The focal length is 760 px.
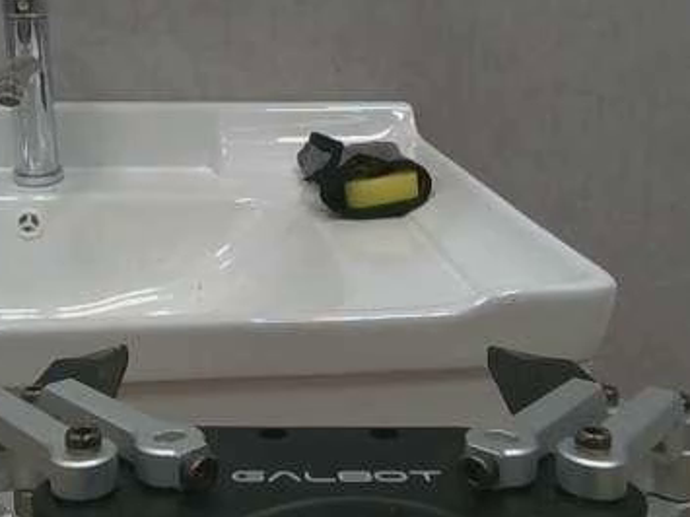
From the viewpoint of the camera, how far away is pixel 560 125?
0.921 m

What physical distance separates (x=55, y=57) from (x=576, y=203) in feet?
2.092

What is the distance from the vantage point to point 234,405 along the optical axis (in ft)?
1.428

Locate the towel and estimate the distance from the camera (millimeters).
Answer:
(364, 183), 672 millimeters

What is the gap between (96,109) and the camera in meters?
0.778

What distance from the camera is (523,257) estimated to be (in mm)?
529

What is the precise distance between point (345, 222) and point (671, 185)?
50.7cm

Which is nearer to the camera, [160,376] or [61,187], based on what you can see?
[160,376]

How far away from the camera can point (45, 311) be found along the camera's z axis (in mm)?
705

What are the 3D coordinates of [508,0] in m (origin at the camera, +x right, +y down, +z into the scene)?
(0.183, -0.291, 0.853)

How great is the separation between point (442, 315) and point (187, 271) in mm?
353

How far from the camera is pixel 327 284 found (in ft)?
1.889

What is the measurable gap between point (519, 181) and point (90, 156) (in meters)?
0.505

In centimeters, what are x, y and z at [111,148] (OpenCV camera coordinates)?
(-25.0, -11.7, 78.9)

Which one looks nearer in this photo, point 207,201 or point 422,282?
point 422,282

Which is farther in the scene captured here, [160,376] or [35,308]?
[35,308]

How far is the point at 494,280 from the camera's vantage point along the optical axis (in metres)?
0.526

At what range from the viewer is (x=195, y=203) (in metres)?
0.728
